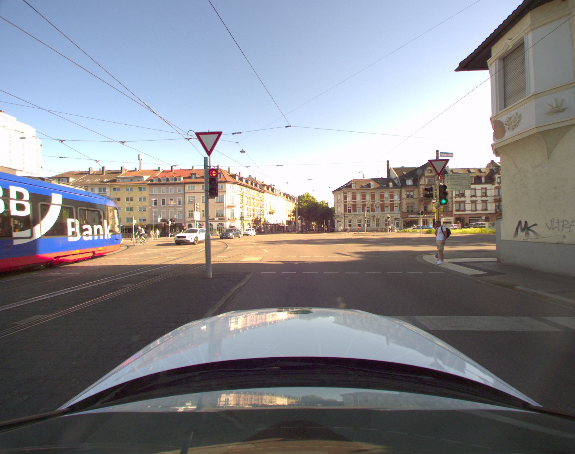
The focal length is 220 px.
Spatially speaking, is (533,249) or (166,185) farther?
(166,185)

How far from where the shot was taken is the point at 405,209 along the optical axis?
2253 inches

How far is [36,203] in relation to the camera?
750 cm

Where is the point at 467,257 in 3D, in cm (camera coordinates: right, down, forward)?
(762, 134, 929)

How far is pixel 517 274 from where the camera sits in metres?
6.09

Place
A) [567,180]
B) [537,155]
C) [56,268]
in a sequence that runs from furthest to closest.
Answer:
[56,268] → [537,155] → [567,180]

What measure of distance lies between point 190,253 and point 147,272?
5487 mm

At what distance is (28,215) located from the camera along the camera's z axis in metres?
7.24

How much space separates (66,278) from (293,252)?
905 cm

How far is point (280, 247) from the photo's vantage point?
14957 mm

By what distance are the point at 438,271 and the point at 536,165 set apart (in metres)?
4.16

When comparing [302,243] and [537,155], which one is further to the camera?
[302,243]

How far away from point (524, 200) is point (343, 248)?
874cm

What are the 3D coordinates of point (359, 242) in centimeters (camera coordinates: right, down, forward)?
(572, 143, 1822)

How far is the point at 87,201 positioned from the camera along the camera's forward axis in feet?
32.4

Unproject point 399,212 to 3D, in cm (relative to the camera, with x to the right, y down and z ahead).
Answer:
(2857, -340, 5712)

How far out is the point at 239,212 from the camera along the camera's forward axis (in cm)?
6061

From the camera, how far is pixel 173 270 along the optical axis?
24.8 feet

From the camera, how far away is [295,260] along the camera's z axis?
9404 mm

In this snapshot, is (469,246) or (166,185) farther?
(166,185)

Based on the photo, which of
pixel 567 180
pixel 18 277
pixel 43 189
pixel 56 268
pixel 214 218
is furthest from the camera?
pixel 214 218

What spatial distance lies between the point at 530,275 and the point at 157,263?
12.7 m

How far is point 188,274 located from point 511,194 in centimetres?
1094
